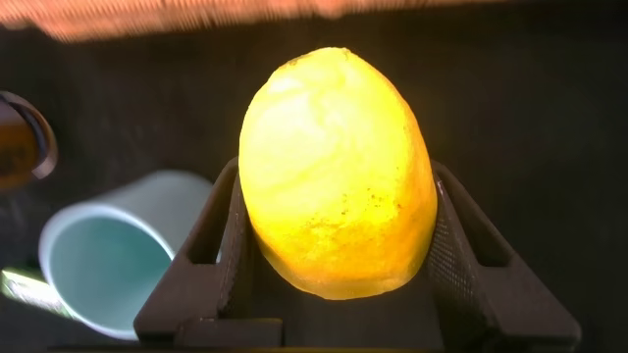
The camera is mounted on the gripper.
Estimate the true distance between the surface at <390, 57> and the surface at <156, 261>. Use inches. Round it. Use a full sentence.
The distance separating the surface at <390, 57> and the surface at <156, 261> is roughly 9 inches.
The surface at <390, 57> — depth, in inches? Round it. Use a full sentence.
The scene depth at the surface at <390, 57> is 8 inches.
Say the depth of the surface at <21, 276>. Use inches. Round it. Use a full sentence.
From the viewpoint of this photo, the surface at <21, 276> is 11 inches away.
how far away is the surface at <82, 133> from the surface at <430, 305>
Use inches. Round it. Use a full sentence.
The vector from the surface at <430, 305> to the surface at <82, 133> has a length of 12 inches.
